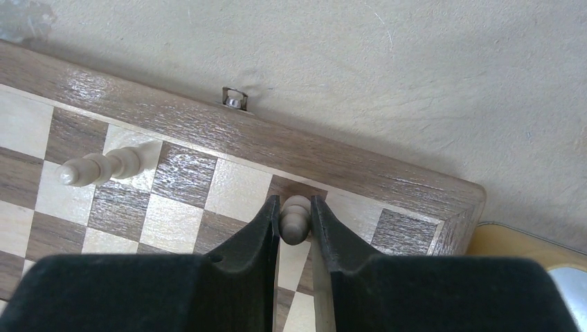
distance from camera to the small metal latch	165 mm
width (the beige pawn at (x=88, y=169))	14 mm
viewer distance to the beige pawn at (x=88, y=169)	127 mm
